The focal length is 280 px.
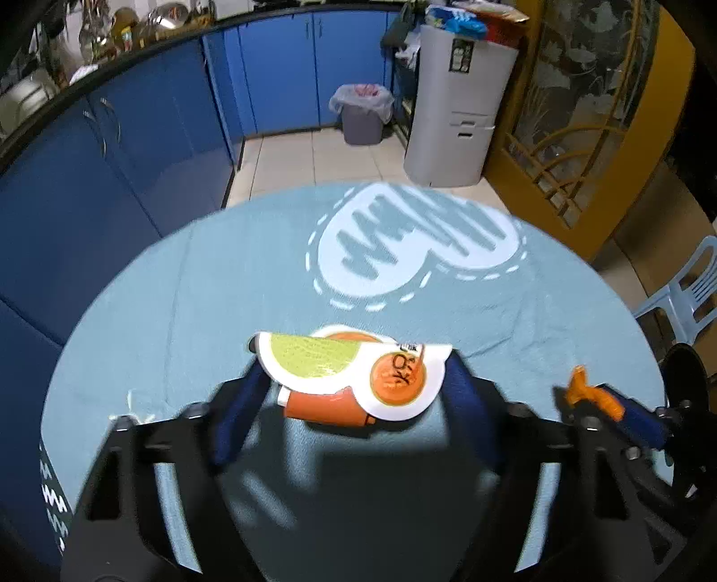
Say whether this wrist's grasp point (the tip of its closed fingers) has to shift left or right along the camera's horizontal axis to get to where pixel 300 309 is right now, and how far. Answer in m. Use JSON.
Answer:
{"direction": "left", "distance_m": 0.032}

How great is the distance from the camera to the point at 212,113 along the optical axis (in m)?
0.859

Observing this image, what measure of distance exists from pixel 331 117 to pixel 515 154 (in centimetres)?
100.0

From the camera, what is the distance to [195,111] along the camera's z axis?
69.5cm

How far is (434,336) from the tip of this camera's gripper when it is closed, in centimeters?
4.3

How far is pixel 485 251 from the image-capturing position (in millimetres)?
175

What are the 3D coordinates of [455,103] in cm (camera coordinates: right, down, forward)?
(35.5, -67.9, 80.2)

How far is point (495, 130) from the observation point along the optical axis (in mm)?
989

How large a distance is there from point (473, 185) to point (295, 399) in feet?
4.297

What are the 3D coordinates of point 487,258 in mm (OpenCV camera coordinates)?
(88, -20, 172)

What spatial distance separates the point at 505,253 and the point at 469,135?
1.018 metres

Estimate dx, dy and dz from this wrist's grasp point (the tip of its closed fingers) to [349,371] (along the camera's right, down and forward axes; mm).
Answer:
(-3, -4, -33)

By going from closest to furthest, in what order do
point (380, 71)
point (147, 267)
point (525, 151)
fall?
point (147, 267) < point (525, 151) < point (380, 71)

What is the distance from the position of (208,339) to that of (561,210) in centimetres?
106.9

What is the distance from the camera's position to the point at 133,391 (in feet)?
0.377

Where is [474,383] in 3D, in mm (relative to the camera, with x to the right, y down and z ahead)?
(42, 34, 89)

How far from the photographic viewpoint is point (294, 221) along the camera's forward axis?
0.185 metres

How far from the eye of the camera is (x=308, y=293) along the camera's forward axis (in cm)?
15.5

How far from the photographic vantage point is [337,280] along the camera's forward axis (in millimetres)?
160

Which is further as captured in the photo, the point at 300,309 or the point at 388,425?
the point at 300,309

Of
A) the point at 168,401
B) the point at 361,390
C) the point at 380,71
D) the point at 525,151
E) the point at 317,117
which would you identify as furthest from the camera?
the point at 317,117

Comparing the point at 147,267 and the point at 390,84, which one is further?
the point at 390,84

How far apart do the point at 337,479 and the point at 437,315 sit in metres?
0.101

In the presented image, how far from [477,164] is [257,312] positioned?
1.226 metres

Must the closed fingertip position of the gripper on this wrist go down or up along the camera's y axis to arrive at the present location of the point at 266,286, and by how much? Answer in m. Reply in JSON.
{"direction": "up", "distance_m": 0.035}

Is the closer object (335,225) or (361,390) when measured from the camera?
(361,390)

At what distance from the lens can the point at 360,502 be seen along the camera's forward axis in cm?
9.7
